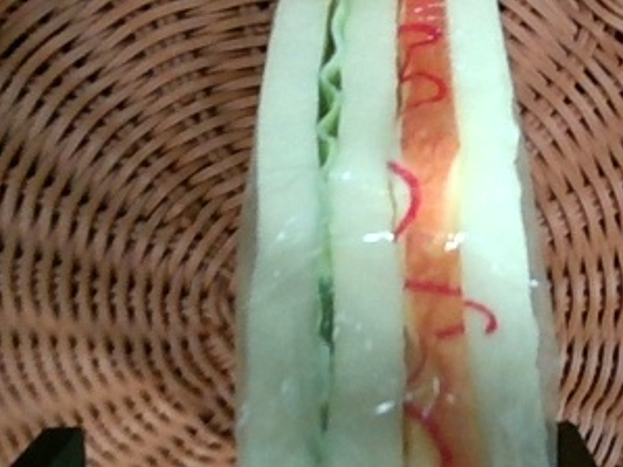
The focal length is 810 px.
What's the depth of the sandwich located at column 401, row 322 in this frame? In cm, please. Just the number. -> 13.7
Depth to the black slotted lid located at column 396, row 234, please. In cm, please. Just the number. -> no black slotted lid visible
Pixel column 571, row 167 closer than pixel column 319, row 188? Answer yes or no. -> no
